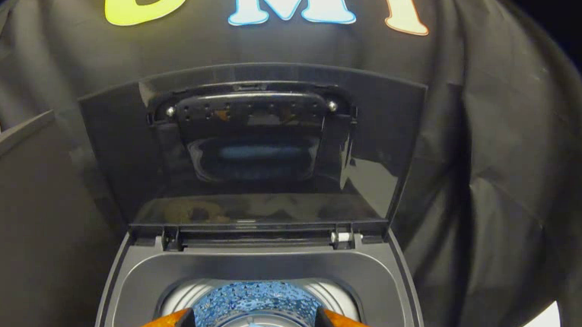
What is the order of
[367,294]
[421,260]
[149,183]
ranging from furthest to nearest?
[421,260]
[367,294]
[149,183]

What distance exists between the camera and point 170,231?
266mm

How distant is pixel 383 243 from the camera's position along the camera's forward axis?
28.8cm

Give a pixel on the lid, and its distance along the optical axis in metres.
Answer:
(255,153), 0.232 metres

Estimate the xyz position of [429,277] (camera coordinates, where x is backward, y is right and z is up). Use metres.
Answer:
(-0.798, 0.587, -0.483)

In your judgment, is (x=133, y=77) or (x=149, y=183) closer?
(x=149, y=183)

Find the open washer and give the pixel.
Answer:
(259, 274)

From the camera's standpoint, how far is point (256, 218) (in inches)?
10.81

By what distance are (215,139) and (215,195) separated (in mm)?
75

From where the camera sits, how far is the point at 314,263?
267 mm

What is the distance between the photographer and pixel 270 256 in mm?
254

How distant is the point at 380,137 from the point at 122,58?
756 millimetres

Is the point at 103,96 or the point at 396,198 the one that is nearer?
the point at 103,96

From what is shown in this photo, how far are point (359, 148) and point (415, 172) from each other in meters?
0.755

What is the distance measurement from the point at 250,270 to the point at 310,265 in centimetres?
7.1

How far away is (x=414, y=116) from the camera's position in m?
0.235

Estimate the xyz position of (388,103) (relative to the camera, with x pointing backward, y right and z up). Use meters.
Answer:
(-0.225, 0.094, 0.071)

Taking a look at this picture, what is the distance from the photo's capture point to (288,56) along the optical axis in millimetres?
633

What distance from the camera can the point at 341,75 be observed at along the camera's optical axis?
0.677 ft
